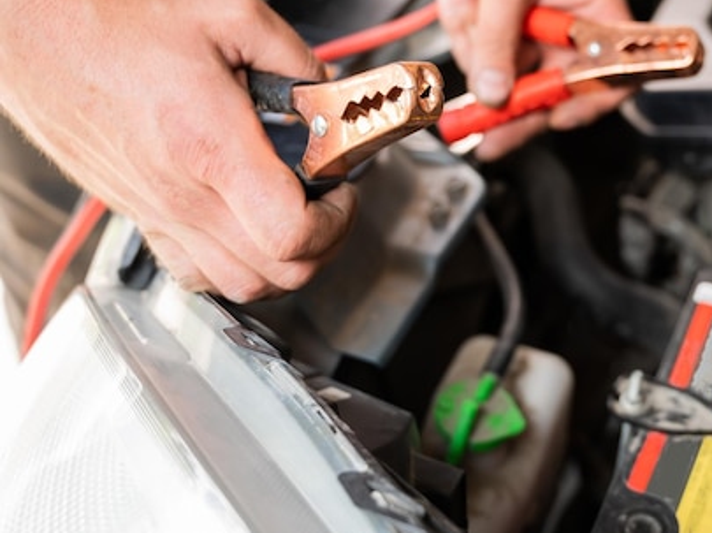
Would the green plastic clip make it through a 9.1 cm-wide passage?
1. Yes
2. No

1. Yes

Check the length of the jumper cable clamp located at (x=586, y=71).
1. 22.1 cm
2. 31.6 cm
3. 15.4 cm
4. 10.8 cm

3. 15.4 cm

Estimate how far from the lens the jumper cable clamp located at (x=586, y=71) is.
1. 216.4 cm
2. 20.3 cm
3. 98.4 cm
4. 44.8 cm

3. 98.4 cm

